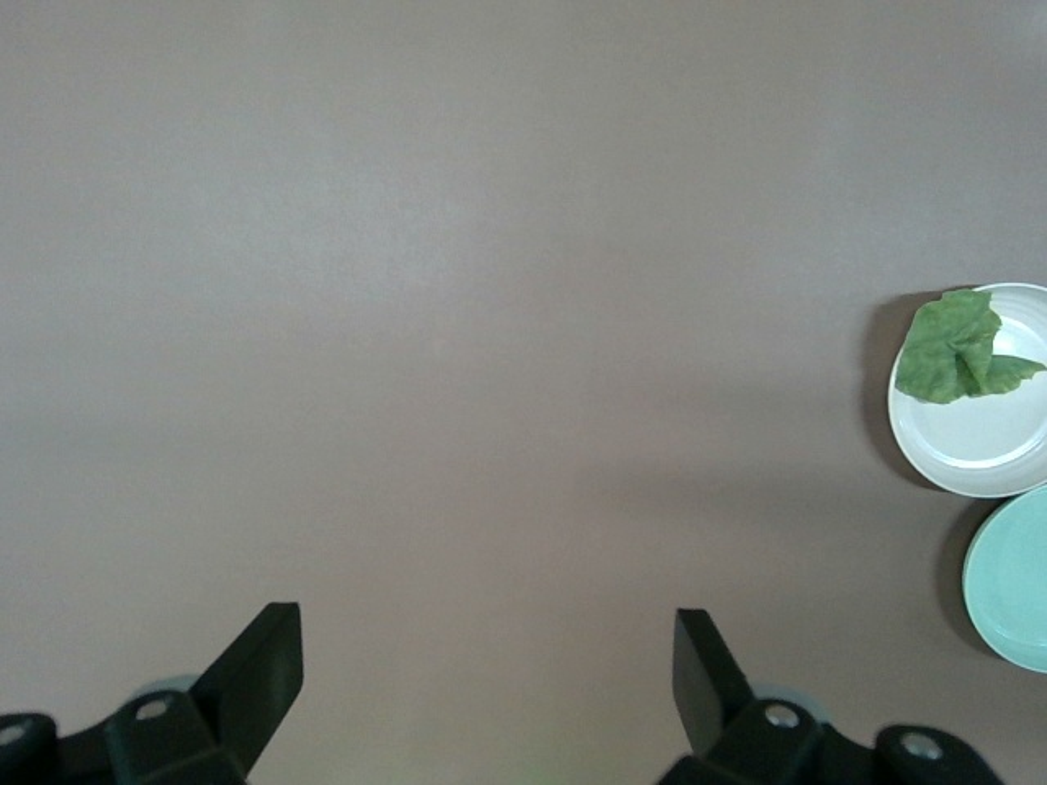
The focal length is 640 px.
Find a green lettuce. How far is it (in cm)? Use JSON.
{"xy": [946, 363], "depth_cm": 57.9}
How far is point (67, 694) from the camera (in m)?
0.673
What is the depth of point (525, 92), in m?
0.573
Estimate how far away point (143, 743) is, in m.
0.097
